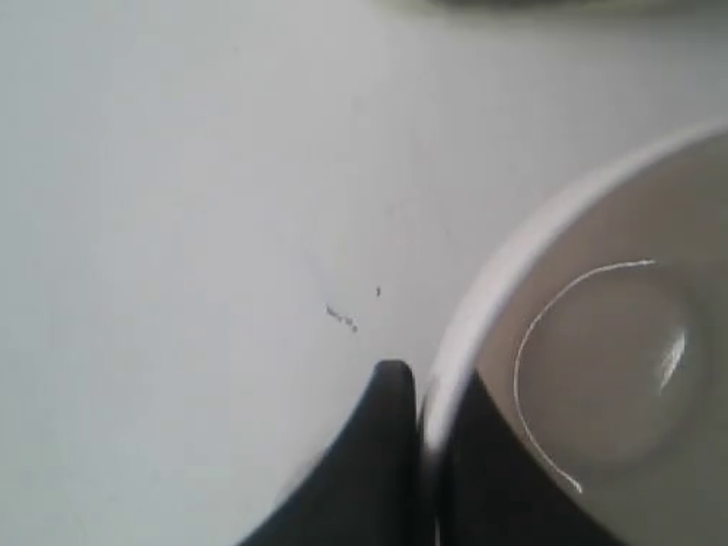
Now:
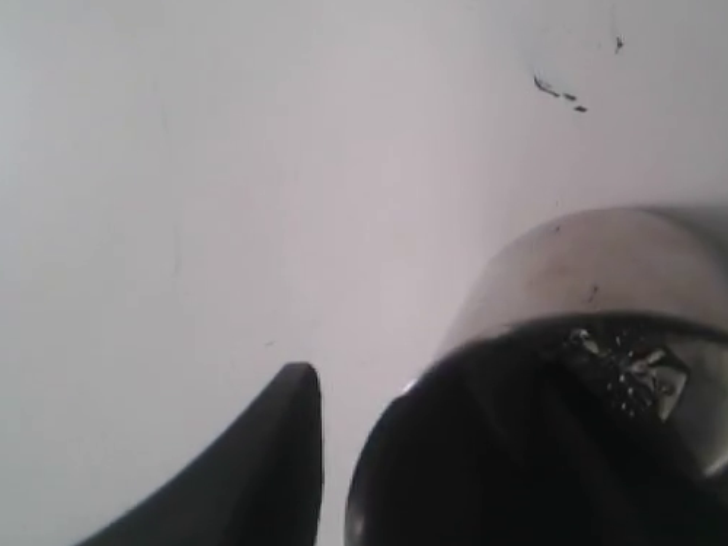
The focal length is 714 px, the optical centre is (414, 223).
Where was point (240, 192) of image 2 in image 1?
[99, 365]
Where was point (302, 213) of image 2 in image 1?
[147, 382]
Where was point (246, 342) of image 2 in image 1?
[85, 485]
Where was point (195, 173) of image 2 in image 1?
[63, 349]
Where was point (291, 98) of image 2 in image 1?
[151, 299]
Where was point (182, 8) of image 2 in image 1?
[74, 230]
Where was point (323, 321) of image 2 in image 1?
[153, 466]
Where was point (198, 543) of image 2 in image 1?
on the gripper
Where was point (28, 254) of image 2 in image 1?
out of view
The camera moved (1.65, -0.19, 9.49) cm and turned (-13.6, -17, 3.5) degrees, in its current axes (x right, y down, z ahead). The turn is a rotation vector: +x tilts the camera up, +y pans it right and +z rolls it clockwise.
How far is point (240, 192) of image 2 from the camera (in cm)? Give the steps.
In image 1: (99, 365)
Lens distortion: small
With the camera's turn undone = (99, 365) rotated by (13.6, 17, -3.5) degrees = (336, 199)
Disparity in x = 336 − 240 = 96 px
Pixels from centre = 336 − 414 = -78 px
Depth = (focal length × move right − pixels from centre × move ahead) / disparity = (714 × 1.65 − (-78) × 9.49) / 96 = (1178.1 − (-740.22)) / 96 = 1918.32 / 96 = 20.0 cm
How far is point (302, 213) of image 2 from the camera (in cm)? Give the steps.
In image 1: (147, 382)
Lens distortion: small
With the camera's turn undone = (147, 382) rotated by (13.6, 17, -3.5) degrees = (379, 213)
Disparity in x = 379 − 302 = 77 px
Pixels from centre = 379 − 414 = -35 px
Depth = (focal length × move right − pixels from centre × move ahead) / disparity = (714 × 1.65 − (-35) × 9.49) / 77 = (1178.1 − (-332.15)) / 77 = 1510.25 / 77 = 19.6 cm
